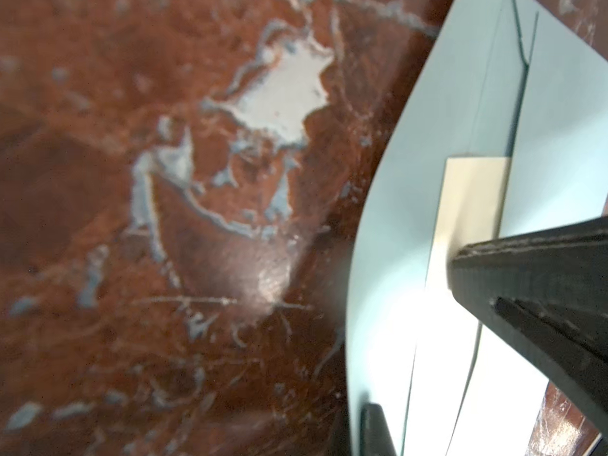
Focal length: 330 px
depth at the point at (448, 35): 74 mm
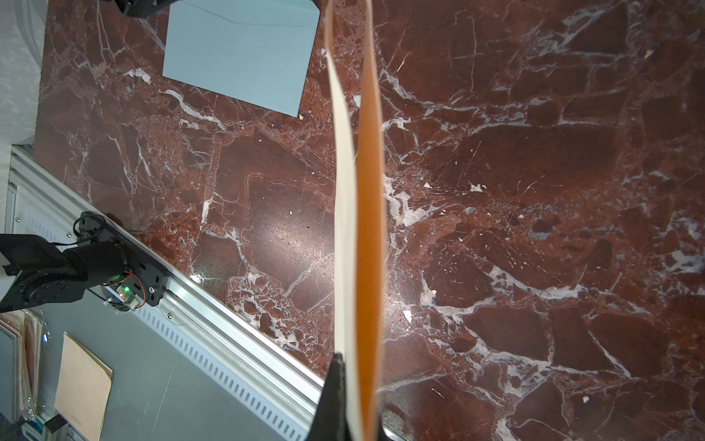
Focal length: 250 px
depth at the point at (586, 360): 263 mm
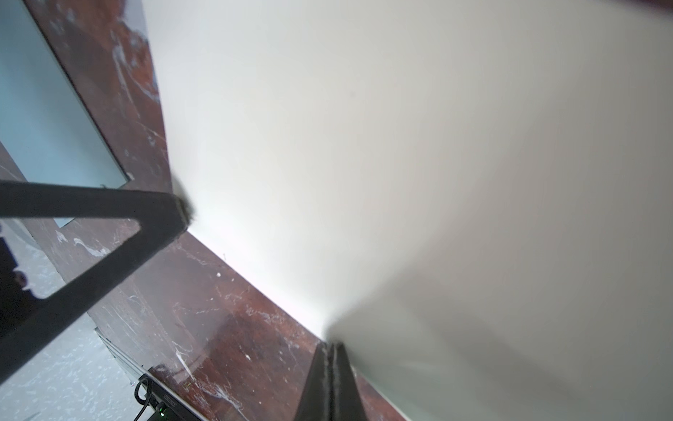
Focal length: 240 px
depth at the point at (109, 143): 118 mm
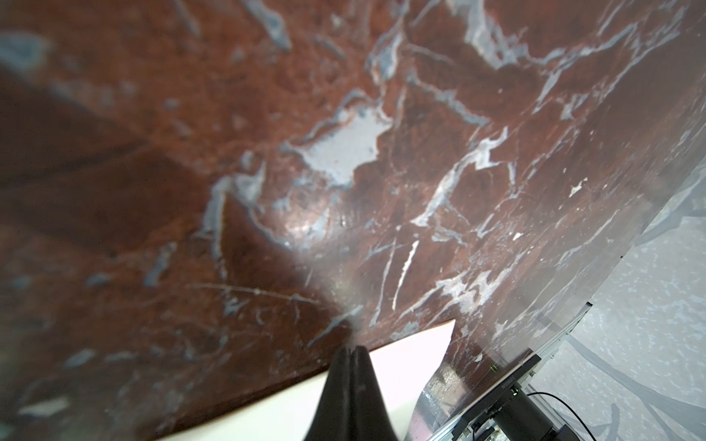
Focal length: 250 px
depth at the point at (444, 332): 143 mm
